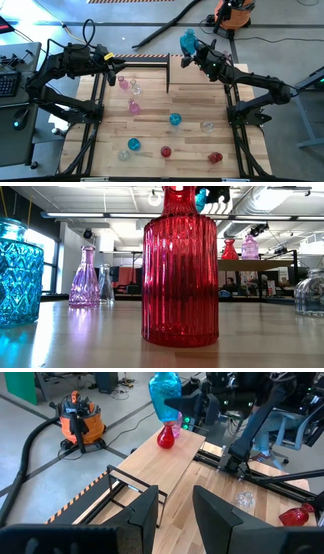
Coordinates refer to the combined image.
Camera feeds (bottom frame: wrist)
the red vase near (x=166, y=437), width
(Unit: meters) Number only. 0.062
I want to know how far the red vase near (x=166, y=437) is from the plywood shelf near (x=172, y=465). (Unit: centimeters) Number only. 11.4
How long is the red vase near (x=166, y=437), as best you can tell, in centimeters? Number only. 8.7
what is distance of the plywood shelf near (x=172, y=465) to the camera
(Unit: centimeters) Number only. 57.1
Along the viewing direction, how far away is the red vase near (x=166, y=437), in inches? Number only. 24.1
